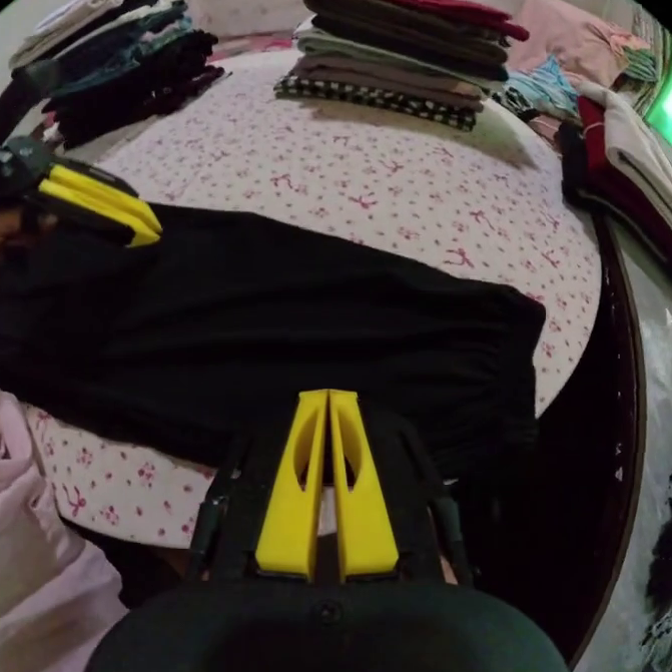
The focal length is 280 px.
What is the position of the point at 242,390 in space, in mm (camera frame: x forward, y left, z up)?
(246, 86, -47)

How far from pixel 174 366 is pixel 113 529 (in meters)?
0.190

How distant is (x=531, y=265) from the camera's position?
35.0 cm

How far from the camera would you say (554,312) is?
12.55 inches

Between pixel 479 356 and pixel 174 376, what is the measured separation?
30.5 cm

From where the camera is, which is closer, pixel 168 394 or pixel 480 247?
pixel 168 394

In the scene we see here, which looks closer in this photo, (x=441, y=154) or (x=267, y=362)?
(x=267, y=362)

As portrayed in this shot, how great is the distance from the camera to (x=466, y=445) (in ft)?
0.789

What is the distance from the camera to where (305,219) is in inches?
13.92

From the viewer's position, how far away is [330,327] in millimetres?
269

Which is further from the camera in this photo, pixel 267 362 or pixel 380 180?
pixel 380 180

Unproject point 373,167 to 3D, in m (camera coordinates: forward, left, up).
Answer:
(0.416, -0.059, 0.270)

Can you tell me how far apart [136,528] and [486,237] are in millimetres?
552

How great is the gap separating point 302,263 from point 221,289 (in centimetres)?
8.9

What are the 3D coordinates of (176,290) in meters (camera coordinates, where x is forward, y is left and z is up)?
(0.281, 0.172, 0.056)

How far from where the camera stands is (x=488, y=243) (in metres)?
0.358

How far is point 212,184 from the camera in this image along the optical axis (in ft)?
1.285

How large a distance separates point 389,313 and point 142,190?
18.37 inches

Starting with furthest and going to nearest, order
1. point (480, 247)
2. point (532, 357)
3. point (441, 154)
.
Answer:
point (441, 154), point (480, 247), point (532, 357)

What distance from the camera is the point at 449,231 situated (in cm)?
36.0

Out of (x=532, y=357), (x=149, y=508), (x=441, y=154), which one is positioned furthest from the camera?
(x=441, y=154)

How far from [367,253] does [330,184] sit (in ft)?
0.517

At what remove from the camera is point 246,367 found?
0.256 metres
